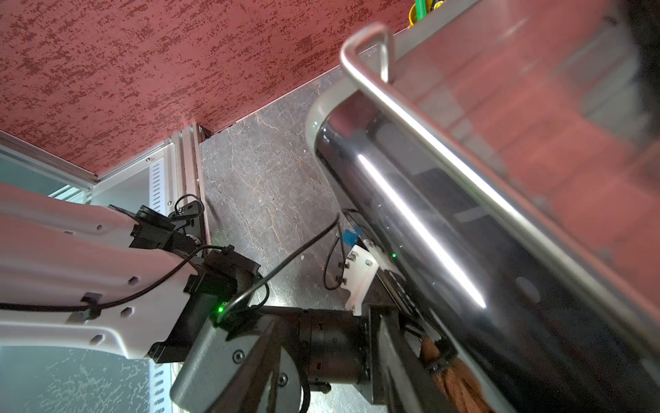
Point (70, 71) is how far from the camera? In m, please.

0.406 m

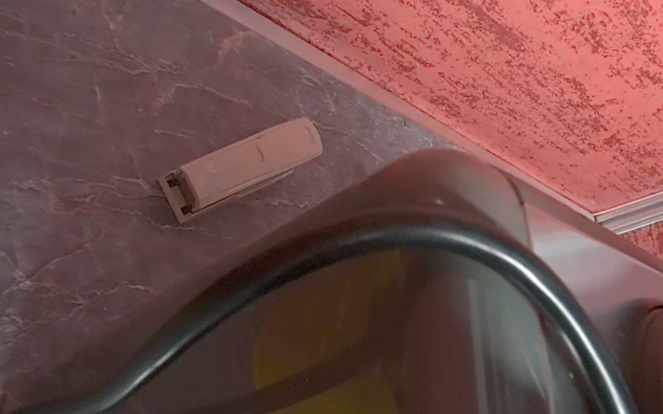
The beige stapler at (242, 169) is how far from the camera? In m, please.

0.366 m

